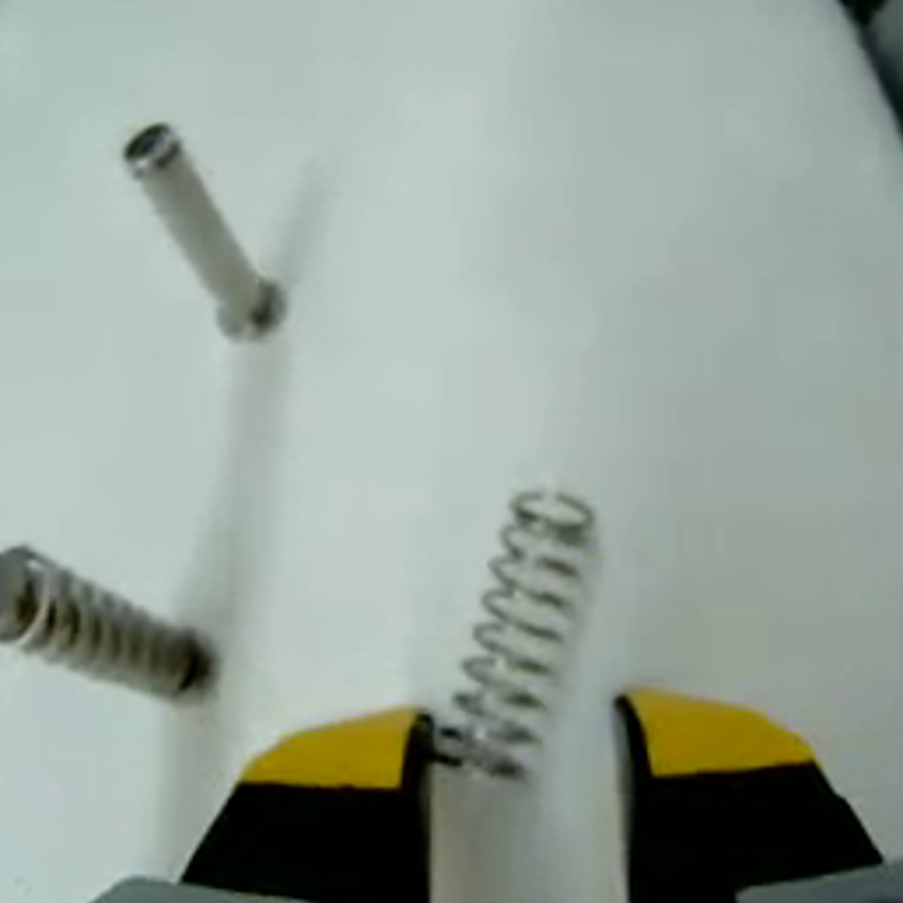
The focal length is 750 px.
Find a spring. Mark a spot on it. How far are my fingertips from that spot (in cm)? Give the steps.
Where the fingertips would meet: at (532, 711), depth ≈ 11.6 cm
Spring: at (519, 628), depth ≈ 13.2 cm
Ahead = object depth − fingertip depth = 13.2 − 11.6 = 1.6 cm
Right of the fingertips ≈ -0.2 cm
Down from the fingertips ≈ -1.0 cm
Straight-line distance = √(ahead² + right² + down²) = √(1.6² + (-0.2)² + (-1.0)²) = 1.9 cm
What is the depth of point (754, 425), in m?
0.147
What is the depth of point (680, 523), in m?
0.139
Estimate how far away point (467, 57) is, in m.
0.222
